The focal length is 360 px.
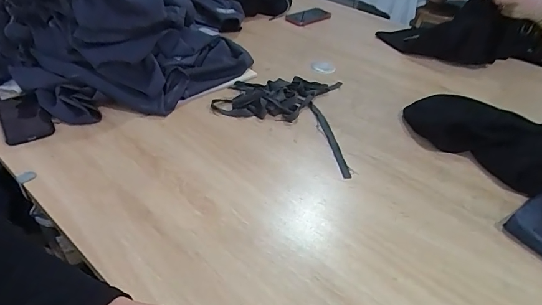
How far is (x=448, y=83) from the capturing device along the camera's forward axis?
868 millimetres

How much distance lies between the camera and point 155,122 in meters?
0.69

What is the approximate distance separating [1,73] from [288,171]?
2.113 ft

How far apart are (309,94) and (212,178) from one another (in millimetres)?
330

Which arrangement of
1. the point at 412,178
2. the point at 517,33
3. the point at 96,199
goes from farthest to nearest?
the point at 517,33 → the point at 412,178 → the point at 96,199

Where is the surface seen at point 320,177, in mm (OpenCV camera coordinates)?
(84, 43, 604)

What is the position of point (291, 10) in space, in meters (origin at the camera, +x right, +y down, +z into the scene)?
(0.075, -0.527, 1.317)

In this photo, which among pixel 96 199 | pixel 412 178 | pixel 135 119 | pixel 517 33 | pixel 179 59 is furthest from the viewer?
pixel 517 33

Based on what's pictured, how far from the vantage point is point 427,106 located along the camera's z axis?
76.0 cm

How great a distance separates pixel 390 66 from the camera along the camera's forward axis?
3.152ft

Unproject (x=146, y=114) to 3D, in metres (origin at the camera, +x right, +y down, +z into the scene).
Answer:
(-0.252, -0.076, 0.717)

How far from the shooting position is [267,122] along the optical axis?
727 mm

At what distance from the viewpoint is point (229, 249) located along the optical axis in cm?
48.3

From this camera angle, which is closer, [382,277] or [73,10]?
[382,277]

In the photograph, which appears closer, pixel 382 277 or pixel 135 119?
pixel 382 277

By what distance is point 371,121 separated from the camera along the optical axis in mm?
731

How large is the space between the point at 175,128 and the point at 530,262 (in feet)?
2.00

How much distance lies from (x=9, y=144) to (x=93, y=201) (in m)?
0.23

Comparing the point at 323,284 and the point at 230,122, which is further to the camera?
the point at 230,122

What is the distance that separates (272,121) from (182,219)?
29.9cm

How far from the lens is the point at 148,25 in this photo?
0.69 meters

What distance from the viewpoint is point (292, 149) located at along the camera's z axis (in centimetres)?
66.8

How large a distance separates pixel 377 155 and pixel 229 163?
27.0cm
